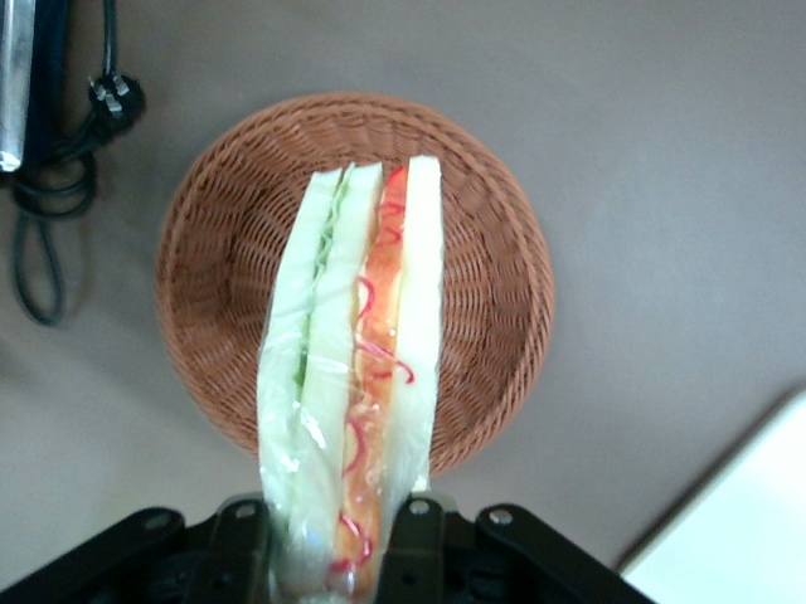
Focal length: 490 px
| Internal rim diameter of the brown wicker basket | 26.5 cm |
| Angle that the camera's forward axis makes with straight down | 14 degrees |
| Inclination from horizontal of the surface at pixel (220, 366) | 56 degrees |
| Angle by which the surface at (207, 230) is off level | 61 degrees |
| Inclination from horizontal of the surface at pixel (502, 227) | 66 degrees |
